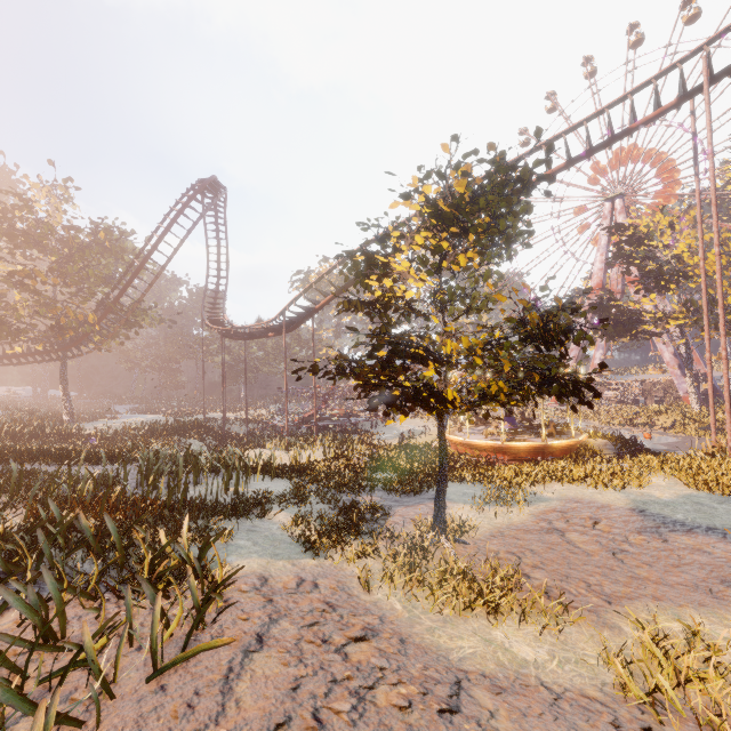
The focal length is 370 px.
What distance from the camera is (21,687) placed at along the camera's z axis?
2.89m

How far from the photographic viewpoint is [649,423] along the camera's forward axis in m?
32.5

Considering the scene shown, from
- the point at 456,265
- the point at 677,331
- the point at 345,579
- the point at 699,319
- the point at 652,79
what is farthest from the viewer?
the point at 677,331

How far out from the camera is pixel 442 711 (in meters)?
3.20

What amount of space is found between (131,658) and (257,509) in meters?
5.85

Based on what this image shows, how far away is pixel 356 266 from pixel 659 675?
24.4ft

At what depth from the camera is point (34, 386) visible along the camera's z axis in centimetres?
6438

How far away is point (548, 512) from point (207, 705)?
8.92 meters

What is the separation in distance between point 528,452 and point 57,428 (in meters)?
30.2

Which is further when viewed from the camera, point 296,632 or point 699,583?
point 699,583

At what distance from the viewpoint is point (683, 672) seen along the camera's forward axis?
3.84 metres

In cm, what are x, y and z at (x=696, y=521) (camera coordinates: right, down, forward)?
(774, 365, 855)

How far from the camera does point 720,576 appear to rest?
6.31 metres

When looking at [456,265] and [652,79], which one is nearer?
[456,265]

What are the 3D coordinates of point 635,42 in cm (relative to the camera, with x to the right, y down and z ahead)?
(3444, -4113, 4659)

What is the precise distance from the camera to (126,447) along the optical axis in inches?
778

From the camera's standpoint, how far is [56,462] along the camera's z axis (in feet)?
46.3

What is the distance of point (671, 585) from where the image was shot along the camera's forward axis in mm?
6102

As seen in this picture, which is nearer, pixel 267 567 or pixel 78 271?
pixel 267 567

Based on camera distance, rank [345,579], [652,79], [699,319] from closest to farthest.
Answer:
[345,579] < [652,79] < [699,319]

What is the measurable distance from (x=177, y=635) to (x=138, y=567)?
5.06 ft

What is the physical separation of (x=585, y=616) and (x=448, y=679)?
2898mm

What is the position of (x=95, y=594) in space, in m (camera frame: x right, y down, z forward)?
(-3.28, 2.78, 4.44)
